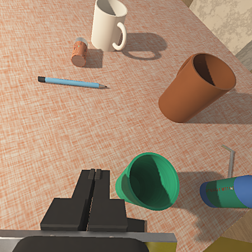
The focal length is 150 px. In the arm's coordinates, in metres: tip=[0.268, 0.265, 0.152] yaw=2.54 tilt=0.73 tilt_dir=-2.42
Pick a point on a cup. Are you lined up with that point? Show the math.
Cup: pixel (149, 182)
Going straight down, the gripper lands at: (88, 186)
Offset right in the picture ≈ 0.093 m
Offset up in the picture ≈ 0.006 m
Picture right, in the arm's axes = (cos(yaw), sin(yaw)) = (cos(2.54), sin(2.54)) = (-0.824, 0.566)
Picture up, in the arm's axes = (-sin(yaw), cos(yaw)) = (-0.566, -0.824)
Move = offset right × picture right + offset up × picture up = 0.093 × (-0.824, 0.566) + 0.006 × (-0.566, -0.824) = (-0.080, 0.048) m
Target = tip + move = (0.268, 0.265) + (-0.080, 0.048) = (0.188, 0.313) m
Distance to move = √((-0.080)² + 0.048²) = 0.093 m
Lined up (within 0.02 m)? 0.093 ≥ 0.02, so no
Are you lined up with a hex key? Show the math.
Hex key: pixel (231, 160)
Going straight down, the gripper lands at: (88, 186)
Offset right in the picture ≈ 0.308 m
Offset up in the picture ≈ 0.066 m
Picture right, in the arm's axes = (cos(yaw), sin(yaw)) = (cos(2.54), sin(2.54)) = (-0.824, 0.566)
Picture up, in the arm's axes = (-sin(yaw), cos(yaw)) = (-0.566, -0.824)
Move = offset right × picture right + offset up × picture up = 0.308 × (-0.824, 0.566) + 0.066 × (-0.566, -0.824) = (-0.291, 0.120) m
Target = tip + move = (0.268, 0.265) + (-0.291, 0.120) = (-0.023, 0.385) m
Distance to move = √((-0.291)² + 0.120²) = 0.315 m
Lined up (within 0.02 m)? 0.315 ≥ 0.02, so no
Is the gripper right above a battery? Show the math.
Battery: pixel (79, 52)
Going straight down, the gripper lands at: (88, 186)
Offset right in the picture ≈ -0.042 m
Offset up in the picture ≈ 0.275 m
Picture right, in the arm's axes = (cos(yaw), sin(yaw)) = (cos(2.54), sin(2.54)) = (-0.824, 0.566)
Picture up, in the arm's axes = (-sin(yaw), cos(yaw)) = (-0.566, -0.824)
Move = offset right × picture right + offset up × picture up = -0.042 × (-0.824, 0.566) + 0.275 × (-0.566, -0.824) = (-0.121, -0.250) m
Target = tip + move = (0.268, 0.265) + (-0.121, -0.250) = (0.147, 0.015) m
Distance to move = √((-0.121)² + (-0.250)²) = 0.278 m
Lined up (within 0.02 m)? 0.278 ≥ 0.02, so no
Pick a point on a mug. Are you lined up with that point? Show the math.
Mug: pixel (195, 88)
Going straight down, the gripper lands at: (88, 186)
Offset right in the picture ≈ 0.167 m
Offset up in the picture ≈ 0.160 m
Picture right, in the arm's axes = (cos(yaw), sin(yaw)) = (cos(2.54), sin(2.54)) = (-0.824, 0.566)
Picture up, in the arm's axes = (-sin(yaw), cos(yaw)) = (-0.566, -0.824)
Move = offset right × picture right + offset up × picture up = 0.167 × (-0.824, 0.566) + 0.160 × (-0.566, -0.824) = (-0.228, -0.037) m
Target = tip + move = (0.268, 0.265) + (-0.228, -0.037) = (0.040, 0.228) m
Distance to move = √((-0.228)² + (-0.037)²) = 0.231 m
Lined up (within 0.02 m)? 0.231 ≥ 0.02, so no
